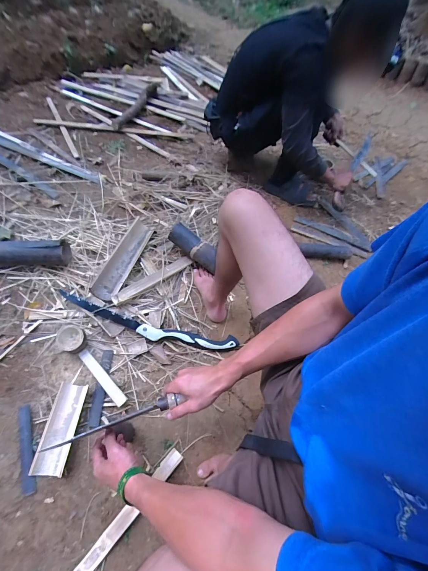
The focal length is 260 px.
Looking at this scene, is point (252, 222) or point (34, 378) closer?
point (252, 222)

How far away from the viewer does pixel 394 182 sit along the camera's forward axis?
151.6cm

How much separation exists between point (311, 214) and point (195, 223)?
60.3 centimetres

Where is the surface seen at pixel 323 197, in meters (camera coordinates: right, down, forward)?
(0.576, -0.459, 1.409)

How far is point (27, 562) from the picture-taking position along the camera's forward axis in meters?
0.513

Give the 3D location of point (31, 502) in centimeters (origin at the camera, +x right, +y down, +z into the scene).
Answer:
(-42.6, 50.6, 56.6)

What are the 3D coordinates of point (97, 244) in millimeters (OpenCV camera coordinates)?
(-468, -163, 1031)

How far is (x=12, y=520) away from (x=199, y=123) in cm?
204.7

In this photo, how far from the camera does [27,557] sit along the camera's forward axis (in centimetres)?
51.7

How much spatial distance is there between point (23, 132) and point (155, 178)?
81.6 centimetres

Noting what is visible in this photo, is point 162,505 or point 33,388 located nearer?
point 162,505

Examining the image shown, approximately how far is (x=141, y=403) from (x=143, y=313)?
0.962ft

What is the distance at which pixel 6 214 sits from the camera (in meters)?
1.098

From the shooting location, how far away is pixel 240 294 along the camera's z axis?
0.989m

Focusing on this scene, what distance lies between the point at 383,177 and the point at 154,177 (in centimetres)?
127.3

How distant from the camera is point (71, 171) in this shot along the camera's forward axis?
129.7 cm

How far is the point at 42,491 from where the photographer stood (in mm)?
582

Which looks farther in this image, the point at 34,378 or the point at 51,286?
the point at 51,286

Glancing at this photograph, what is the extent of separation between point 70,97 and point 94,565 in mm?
2306

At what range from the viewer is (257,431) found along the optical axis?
477 millimetres

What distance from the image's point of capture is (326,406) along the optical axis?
32.2 centimetres

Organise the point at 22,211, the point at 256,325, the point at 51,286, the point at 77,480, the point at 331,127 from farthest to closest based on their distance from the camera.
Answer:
the point at 331,127 > the point at 22,211 > the point at 51,286 > the point at 77,480 > the point at 256,325

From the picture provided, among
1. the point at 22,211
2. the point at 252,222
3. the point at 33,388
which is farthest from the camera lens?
the point at 22,211
